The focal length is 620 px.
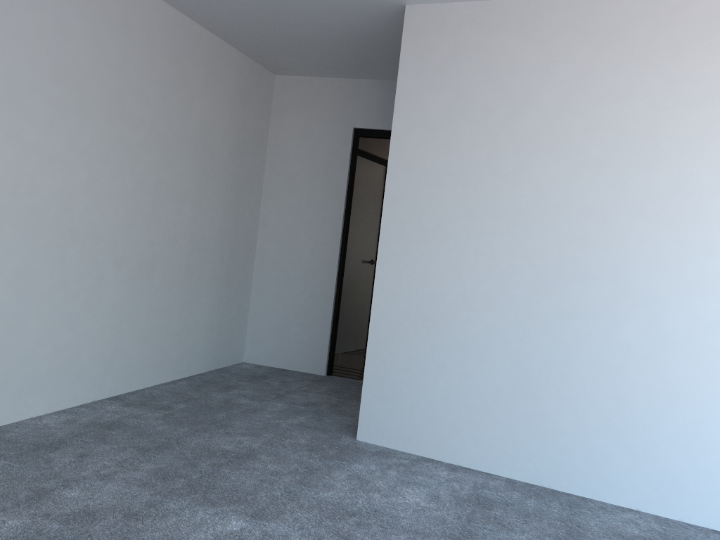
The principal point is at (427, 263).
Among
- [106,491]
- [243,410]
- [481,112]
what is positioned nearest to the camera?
[106,491]

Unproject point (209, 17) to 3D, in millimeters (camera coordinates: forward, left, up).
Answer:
(4107, 1451, 1633)

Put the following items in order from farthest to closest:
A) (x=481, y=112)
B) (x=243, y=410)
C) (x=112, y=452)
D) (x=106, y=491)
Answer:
(x=243, y=410) > (x=481, y=112) > (x=112, y=452) > (x=106, y=491)

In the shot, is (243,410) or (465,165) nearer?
(465,165)

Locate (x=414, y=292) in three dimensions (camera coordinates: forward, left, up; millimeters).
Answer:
(3441, 76, -157)

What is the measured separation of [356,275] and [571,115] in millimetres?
3773

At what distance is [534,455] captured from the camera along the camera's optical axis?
315 cm

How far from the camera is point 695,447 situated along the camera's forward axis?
113 inches

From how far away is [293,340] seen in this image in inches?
207

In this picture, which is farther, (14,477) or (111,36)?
(111,36)

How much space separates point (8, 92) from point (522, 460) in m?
3.09

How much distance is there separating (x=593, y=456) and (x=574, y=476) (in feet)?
0.46

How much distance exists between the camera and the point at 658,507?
292 centimetres

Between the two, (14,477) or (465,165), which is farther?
(465,165)

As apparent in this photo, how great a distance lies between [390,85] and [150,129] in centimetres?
197

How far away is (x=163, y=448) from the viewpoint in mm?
3056

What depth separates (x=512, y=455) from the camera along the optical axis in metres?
3.20

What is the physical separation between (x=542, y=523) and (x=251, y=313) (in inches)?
135

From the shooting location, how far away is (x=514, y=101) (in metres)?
3.26

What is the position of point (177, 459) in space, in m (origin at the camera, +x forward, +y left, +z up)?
(2.93, 1.19, -0.93)

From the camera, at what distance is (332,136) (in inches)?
205

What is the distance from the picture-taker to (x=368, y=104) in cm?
513

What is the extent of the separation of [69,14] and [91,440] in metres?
2.19
